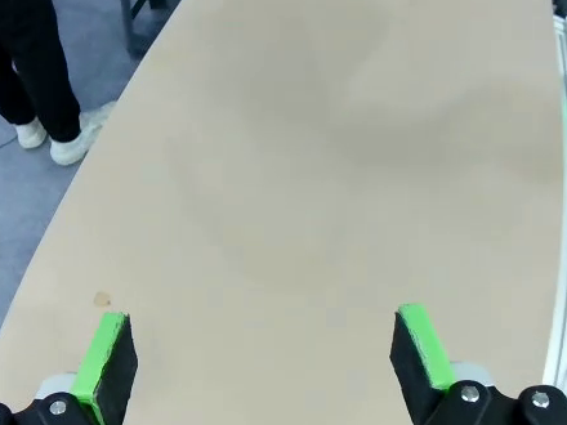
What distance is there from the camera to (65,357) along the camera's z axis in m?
0.444

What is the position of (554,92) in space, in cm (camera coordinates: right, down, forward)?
(41.7, -17.9, 61.6)

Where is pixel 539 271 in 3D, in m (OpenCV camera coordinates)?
(0.309, 0.073, 0.505)

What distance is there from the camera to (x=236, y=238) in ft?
1.659

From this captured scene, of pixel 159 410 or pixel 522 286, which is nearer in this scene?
pixel 159 410

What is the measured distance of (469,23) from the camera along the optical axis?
65.7 cm

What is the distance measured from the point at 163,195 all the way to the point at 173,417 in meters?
0.246

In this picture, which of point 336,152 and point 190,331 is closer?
point 190,331

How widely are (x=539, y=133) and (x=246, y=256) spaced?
1.431 ft

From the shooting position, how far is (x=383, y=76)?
1.977 ft

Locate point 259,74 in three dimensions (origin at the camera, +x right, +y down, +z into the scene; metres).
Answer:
(-0.031, -0.181, 0.595)

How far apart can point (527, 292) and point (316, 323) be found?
0.833 ft

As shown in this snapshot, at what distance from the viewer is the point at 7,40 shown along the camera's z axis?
1008 mm

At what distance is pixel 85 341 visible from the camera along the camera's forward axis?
0.452m

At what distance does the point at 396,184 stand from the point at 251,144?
0.177 metres

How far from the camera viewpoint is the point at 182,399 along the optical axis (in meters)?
0.436

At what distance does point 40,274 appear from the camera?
18.80 inches

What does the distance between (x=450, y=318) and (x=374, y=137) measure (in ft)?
0.773

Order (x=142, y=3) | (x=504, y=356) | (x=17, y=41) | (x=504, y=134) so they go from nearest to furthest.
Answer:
(x=504, y=356) < (x=504, y=134) < (x=17, y=41) < (x=142, y=3)

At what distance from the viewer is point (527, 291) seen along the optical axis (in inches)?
19.46

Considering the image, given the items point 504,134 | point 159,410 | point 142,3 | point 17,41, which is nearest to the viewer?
point 159,410

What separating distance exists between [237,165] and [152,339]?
0.719ft

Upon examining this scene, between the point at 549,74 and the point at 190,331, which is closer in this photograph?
the point at 190,331
